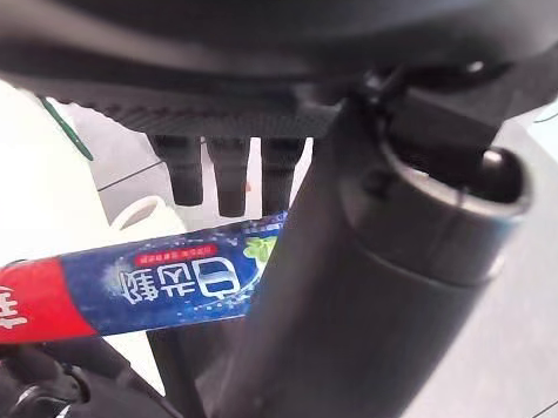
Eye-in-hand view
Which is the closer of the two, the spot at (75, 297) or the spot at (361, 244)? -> The spot at (361, 244)
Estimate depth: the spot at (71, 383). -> Roughly 165 millimeters
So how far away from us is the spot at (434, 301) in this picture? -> Roughly 62 millimeters
